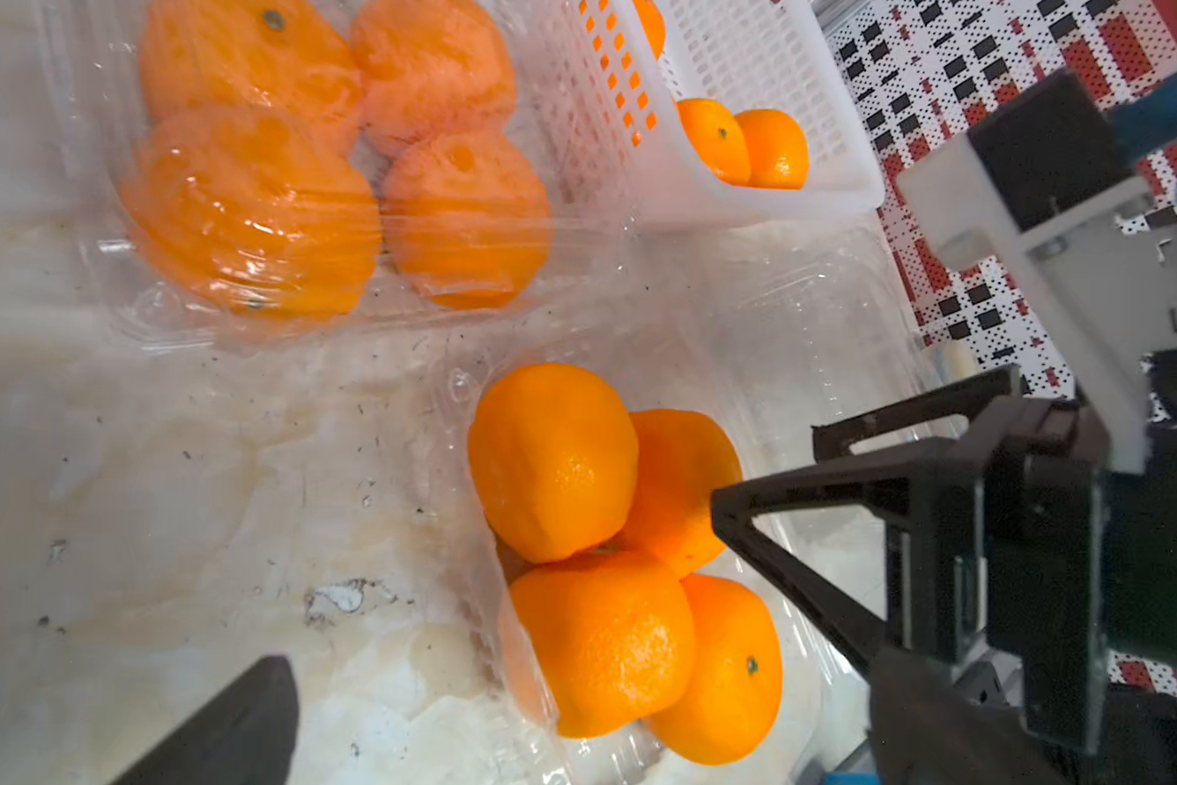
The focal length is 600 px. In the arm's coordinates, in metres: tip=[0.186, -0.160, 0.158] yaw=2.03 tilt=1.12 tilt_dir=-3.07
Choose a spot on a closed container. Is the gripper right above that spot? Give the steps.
Closed container: pixel (88, 104)
Going straight down, the gripper lands at: (306, 700)
Gap right in the picture ≈ -0.117 m
Gap up in the picture ≈ 0.175 m
Picture right, in the arm's axes = (cos(yaw), sin(yaw)) = (cos(2.03), sin(2.03)) = (-0.443, 0.896)
Picture up, in the arm's axes = (-sin(yaw), cos(yaw)) = (-0.896, -0.443)
Move = gap right × picture right + gap up × picture up = -0.117 × (-0.443, 0.896) + 0.175 × (-0.896, -0.443) = (-0.105, -0.182) m
Goal = tip + move = (0.186, -0.160) + (-0.105, -0.182) = (0.081, -0.342) m
Distance to move = √((-0.105)² + (-0.182)²) = 0.210 m
Lined up (within 0.02 m)? 0.210 ≥ 0.02, so no
